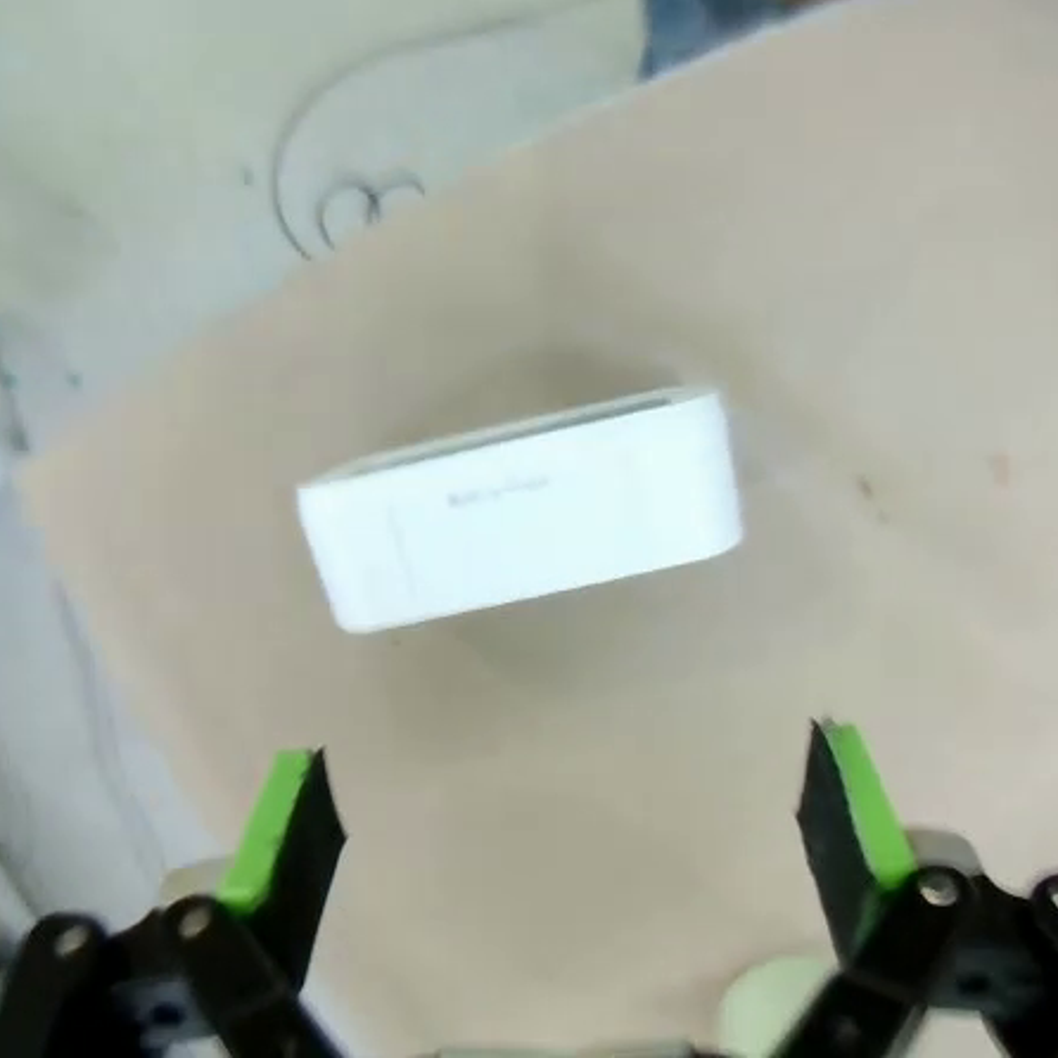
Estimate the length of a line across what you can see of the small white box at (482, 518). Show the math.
Actual size ≈ 13.2 cm
Edges: (314, 556), (730, 464)
Size in pixels = sqrt((730 - 314)^2 + (556 - 464)^2) = 426 px
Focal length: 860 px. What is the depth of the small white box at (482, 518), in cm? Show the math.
Depth = focal length * actual size / size in pixels = 860 * 13.2 / 426 = 26.6 cm
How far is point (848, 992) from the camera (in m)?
0.079
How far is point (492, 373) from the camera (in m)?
0.318
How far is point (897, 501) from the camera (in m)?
0.306
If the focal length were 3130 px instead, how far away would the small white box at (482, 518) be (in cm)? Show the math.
Depth = focal length * actual size / size in pixels = 3130 * 13.2 / 426 = 97.0 cm
